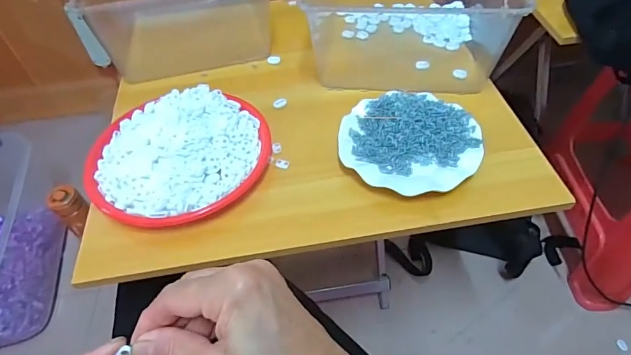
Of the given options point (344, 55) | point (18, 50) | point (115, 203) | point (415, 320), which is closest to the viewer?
point (115, 203)

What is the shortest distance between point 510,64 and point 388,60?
552mm

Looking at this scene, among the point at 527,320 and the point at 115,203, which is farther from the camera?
the point at 527,320

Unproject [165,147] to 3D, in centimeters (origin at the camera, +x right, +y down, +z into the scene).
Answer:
(-19.3, -3.9, 53.3)

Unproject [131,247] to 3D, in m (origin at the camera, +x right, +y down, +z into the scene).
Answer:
(-0.217, 0.082, 0.489)

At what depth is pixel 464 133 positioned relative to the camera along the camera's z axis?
21.67 inches

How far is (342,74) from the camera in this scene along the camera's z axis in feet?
2.263

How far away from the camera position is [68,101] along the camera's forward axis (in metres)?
1.226

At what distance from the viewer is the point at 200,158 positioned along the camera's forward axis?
53.8 centimetres

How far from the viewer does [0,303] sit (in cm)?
89.0

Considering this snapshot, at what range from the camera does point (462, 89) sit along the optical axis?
25.39 inches

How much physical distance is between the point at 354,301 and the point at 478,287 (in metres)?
0.279

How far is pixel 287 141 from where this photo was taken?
1.936 feet

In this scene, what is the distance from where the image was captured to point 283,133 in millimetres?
600

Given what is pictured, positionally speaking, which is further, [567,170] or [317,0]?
[567,170]

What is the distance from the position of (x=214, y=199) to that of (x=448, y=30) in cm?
50.1

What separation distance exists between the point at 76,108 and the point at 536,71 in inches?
50.66

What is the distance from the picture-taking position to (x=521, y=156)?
0.536 metres

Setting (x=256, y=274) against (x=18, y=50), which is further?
(x=18, y=50)

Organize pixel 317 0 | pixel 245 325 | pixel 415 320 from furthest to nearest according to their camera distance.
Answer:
pixel 415 320, pixel 317 0, pixel 245 325

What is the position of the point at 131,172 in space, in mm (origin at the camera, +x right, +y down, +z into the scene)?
(-230, -6, 519)

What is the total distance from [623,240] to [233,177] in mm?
751

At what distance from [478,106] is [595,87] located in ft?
1.426
